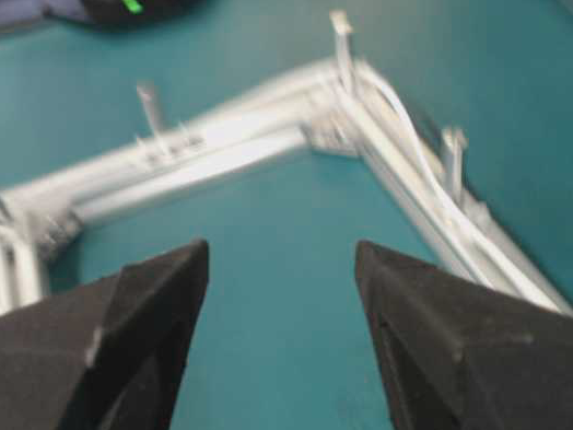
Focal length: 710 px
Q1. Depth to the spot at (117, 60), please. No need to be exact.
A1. roughly 66 cm

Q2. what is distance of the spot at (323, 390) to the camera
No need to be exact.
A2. roughly 38 cm

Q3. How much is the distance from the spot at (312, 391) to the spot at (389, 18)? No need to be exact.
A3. roughly 39 cm

